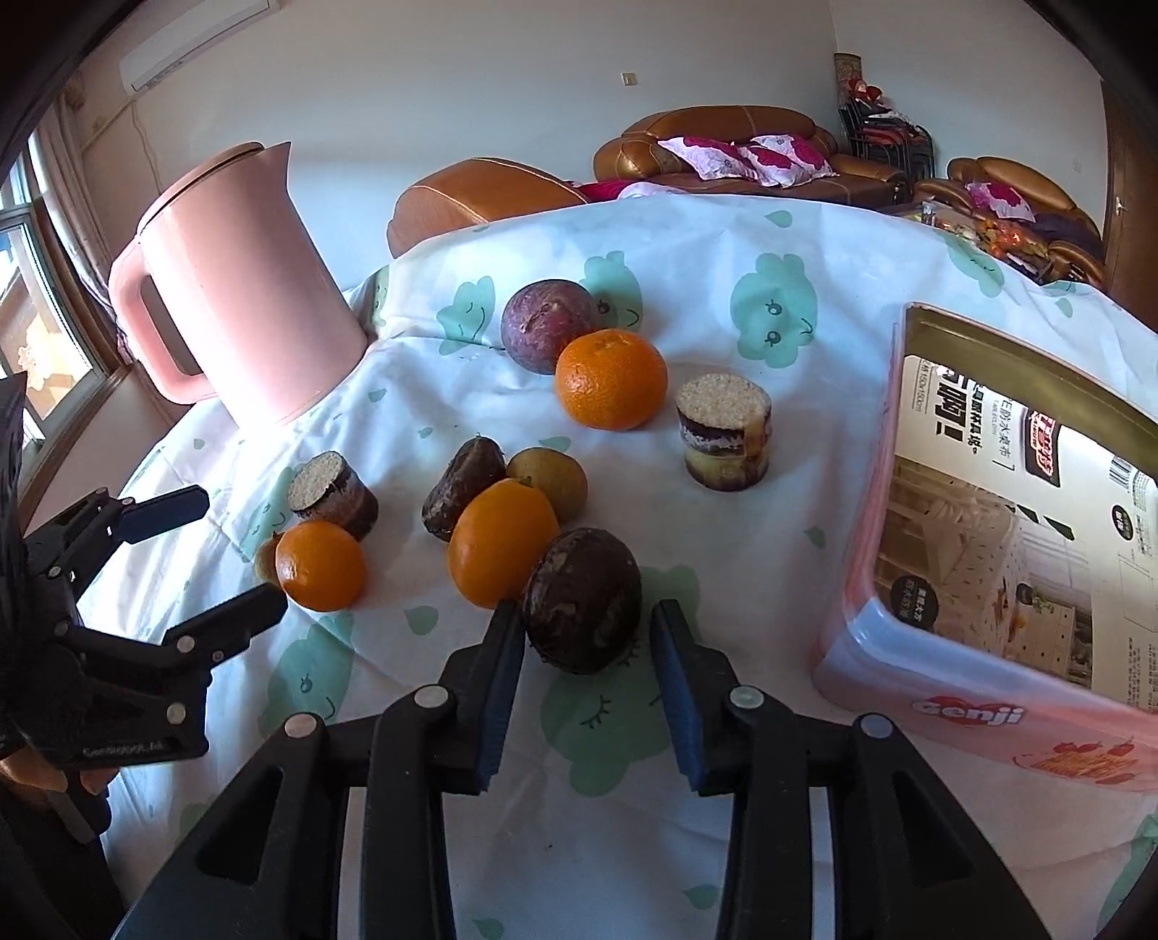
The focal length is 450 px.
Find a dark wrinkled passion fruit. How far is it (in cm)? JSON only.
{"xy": [583, 599], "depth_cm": 10.5}
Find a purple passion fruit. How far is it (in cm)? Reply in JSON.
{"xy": [548, 326], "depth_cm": 19.4}
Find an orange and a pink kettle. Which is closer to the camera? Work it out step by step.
Orange: at (501, 543), depth ~ 12.5 cm
Pink kettle: at (229, 286), depth ~ 20.5 cm
Compare the depths: 12.5 < 20.5
Closer: orange
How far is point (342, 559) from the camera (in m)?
0.146
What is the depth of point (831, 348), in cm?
17.8
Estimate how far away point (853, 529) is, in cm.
12.8
